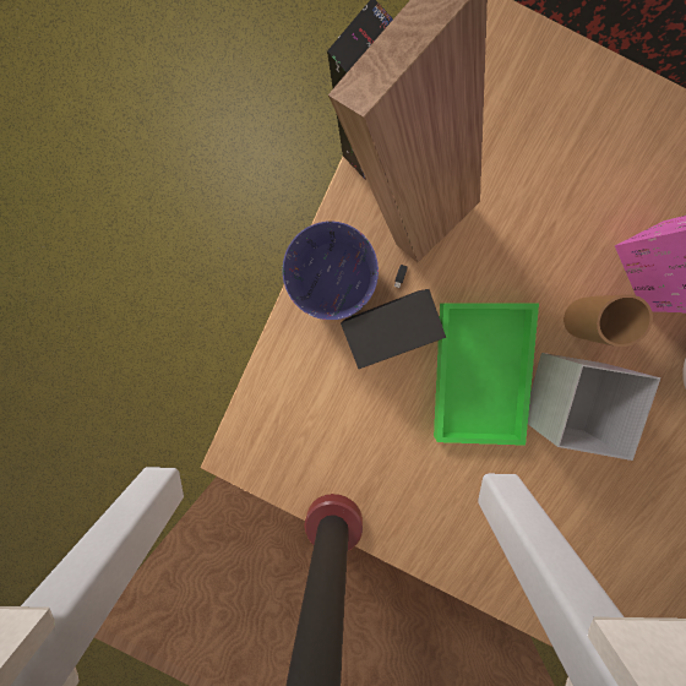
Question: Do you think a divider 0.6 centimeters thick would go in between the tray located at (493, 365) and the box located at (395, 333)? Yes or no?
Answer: Yes

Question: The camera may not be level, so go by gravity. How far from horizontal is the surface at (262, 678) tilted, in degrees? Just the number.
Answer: 90

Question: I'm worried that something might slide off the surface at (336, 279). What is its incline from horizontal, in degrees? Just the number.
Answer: 0

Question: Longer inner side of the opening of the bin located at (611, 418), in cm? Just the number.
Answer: 9.8

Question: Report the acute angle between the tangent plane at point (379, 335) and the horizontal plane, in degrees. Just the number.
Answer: 0

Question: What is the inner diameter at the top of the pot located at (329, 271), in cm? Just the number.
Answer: 10.7

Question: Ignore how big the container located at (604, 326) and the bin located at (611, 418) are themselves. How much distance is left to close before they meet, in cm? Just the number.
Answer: 2.6

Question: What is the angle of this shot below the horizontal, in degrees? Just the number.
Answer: 81

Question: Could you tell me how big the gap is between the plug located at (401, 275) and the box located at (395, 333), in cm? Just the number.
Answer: 1.2

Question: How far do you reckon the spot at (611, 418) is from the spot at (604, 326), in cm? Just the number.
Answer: 12.0

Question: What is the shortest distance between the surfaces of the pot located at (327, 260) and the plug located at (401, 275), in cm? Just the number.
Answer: 3.2

